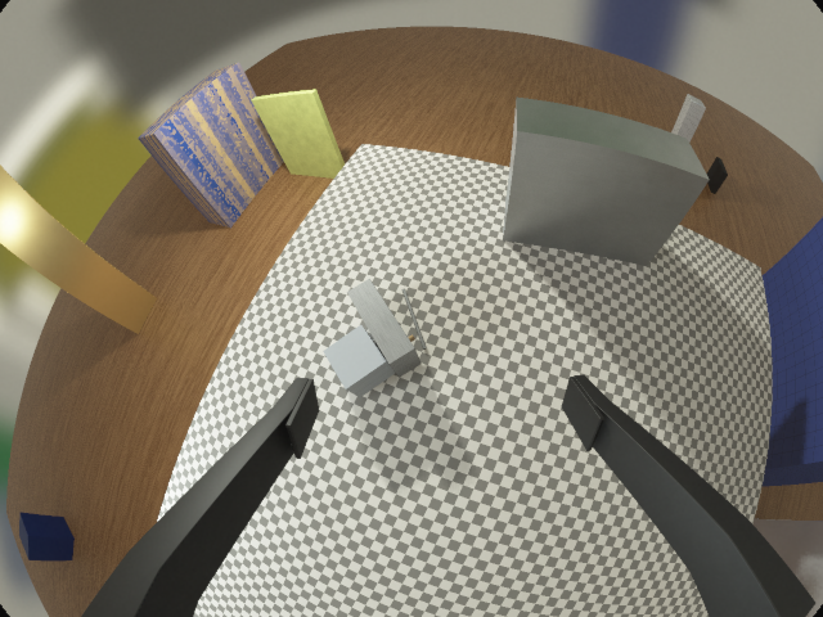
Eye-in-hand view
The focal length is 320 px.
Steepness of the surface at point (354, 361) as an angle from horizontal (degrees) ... 0°
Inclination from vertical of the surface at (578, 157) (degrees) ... 0°
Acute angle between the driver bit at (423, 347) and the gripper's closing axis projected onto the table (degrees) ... 72°
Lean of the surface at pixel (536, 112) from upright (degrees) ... 90°
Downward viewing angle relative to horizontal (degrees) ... 63°
